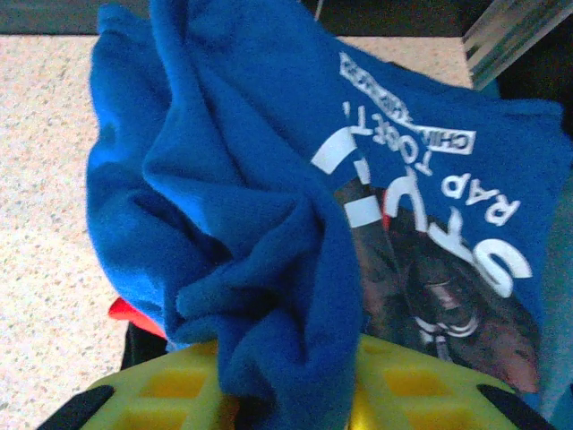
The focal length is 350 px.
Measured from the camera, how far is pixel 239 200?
7.8 cm

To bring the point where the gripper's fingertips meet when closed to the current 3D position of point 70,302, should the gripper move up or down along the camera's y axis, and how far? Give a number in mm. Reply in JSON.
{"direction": "down", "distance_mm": 25}

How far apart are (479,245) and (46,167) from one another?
0.30 metres

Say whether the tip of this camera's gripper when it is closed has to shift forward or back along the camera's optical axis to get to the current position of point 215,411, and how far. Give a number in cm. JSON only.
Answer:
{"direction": "back", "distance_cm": 3.5}

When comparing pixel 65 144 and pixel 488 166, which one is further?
pixel 65 144

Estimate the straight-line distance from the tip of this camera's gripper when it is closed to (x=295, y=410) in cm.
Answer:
3.7

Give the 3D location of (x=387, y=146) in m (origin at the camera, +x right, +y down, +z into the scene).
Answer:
(0.044, -0.032, 0.154)

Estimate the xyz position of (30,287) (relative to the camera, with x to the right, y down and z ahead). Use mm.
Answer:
(-183, 49, 247)

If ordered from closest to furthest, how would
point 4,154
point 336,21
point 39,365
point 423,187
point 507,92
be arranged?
point 423,187 → point 39,365 → point 4,154 → point 336,21 → point 507,92

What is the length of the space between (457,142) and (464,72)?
212 mm

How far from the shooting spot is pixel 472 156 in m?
0.17

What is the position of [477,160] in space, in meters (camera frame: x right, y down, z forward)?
(0.092, -0.028, 0.168)

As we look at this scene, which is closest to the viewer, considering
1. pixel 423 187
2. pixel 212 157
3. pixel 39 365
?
pixel 212 157

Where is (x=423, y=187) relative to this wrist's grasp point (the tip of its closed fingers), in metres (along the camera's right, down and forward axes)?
(0.060, -0.049, 0.065)

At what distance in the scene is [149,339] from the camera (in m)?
0.23

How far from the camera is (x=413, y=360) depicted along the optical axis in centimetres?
7.3

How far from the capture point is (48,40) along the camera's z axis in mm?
287

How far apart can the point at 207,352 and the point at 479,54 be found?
369mm

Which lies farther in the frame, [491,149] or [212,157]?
[491,149]

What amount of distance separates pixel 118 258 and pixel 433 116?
0.516ft

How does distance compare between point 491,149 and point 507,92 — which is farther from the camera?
point 507,92

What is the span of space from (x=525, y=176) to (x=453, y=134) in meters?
0.04

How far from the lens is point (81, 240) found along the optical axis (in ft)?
0.85

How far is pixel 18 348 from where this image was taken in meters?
0.24

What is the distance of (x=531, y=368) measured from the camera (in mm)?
141

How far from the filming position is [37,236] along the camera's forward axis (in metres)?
0.26
